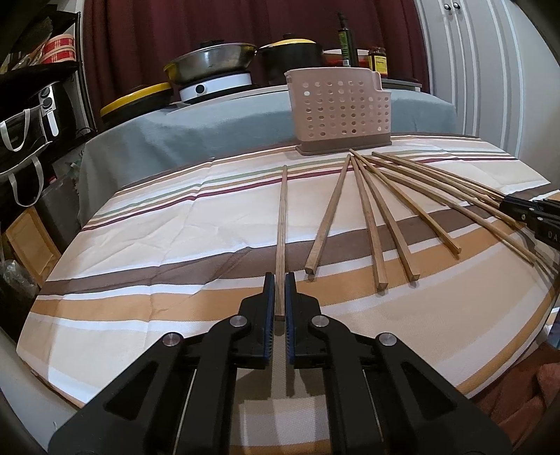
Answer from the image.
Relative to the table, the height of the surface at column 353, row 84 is 11.8 centimetres.
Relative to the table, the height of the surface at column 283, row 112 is 5.4 centimetres.
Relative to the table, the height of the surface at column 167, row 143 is 4.8 centimetres.
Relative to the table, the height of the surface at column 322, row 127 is 4.4 centimetres.
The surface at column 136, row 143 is 8.1 centimetres above the table.
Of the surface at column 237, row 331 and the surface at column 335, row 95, the surface at column 335, row 95 is higher.
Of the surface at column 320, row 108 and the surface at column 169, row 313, the surface at column 169, row 313 is lower.
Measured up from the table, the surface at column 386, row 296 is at 0.0 centimetres.
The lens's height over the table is 11.4 centimetres.
